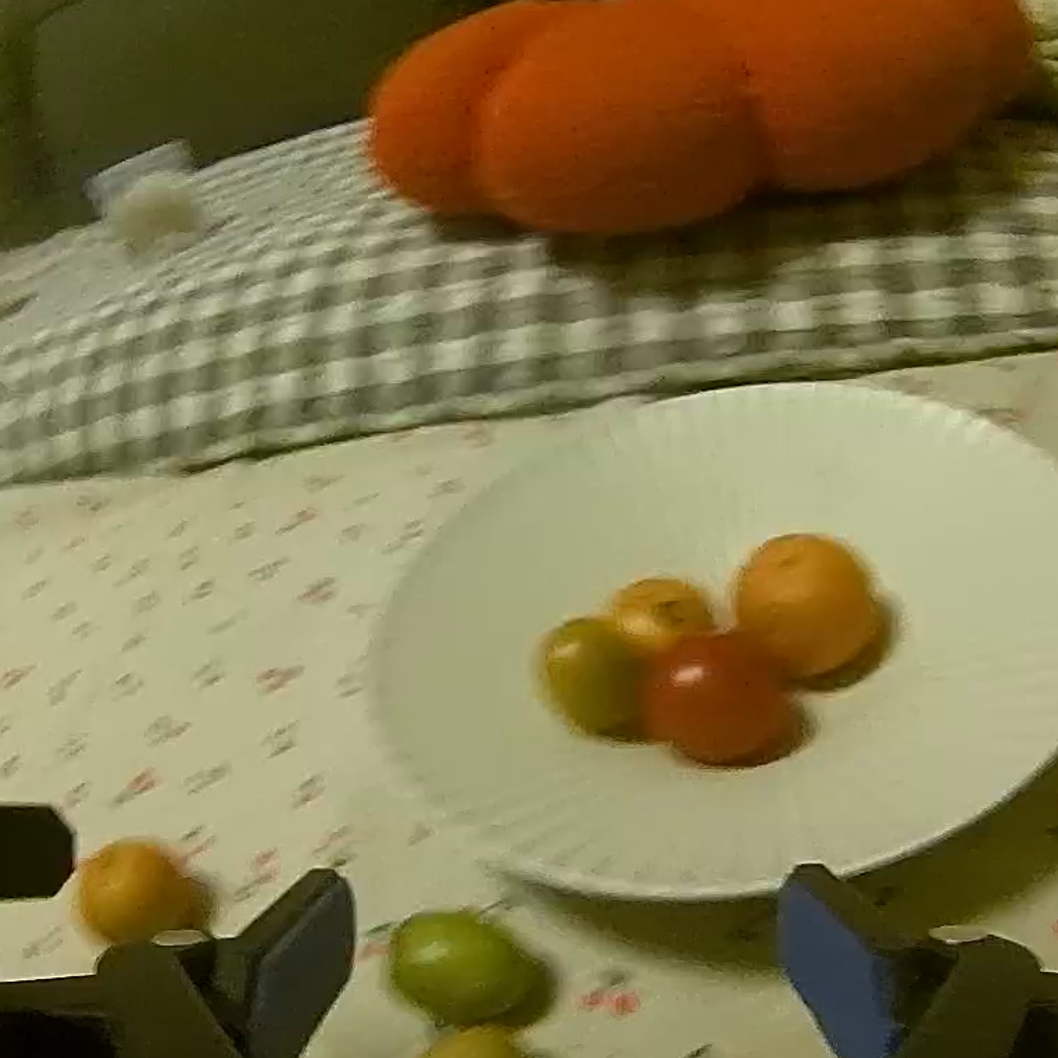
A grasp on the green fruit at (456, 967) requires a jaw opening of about 35 millimeters.
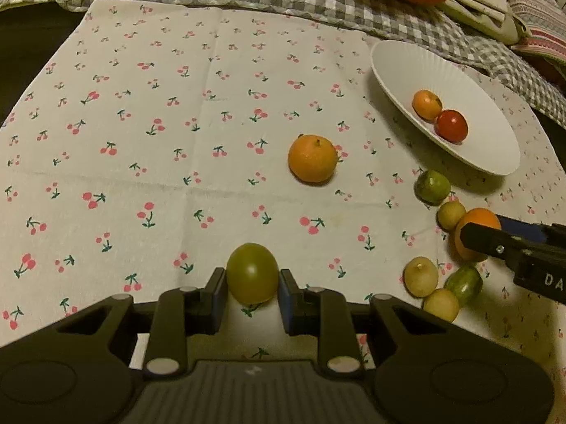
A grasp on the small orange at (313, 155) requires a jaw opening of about 35 millimeters.
